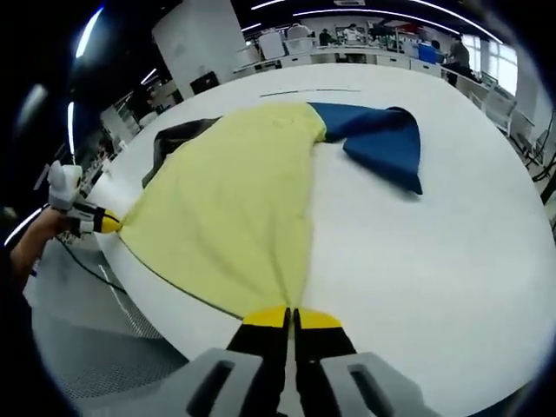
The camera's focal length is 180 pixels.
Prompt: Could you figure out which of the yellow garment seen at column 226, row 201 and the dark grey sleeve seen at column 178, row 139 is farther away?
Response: dark grey sleeve

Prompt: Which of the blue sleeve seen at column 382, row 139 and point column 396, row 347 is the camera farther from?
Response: blue sleeve seen at column 382, row 139

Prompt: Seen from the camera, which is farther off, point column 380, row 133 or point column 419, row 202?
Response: point column 380, row 133

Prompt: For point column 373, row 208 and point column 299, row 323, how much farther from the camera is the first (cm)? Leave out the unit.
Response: 7.3

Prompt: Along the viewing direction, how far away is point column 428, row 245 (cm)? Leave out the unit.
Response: 12.3

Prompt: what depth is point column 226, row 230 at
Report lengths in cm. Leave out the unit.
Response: 17.9

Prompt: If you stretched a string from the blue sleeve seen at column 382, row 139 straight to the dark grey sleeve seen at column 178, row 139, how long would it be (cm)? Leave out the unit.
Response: 43.9

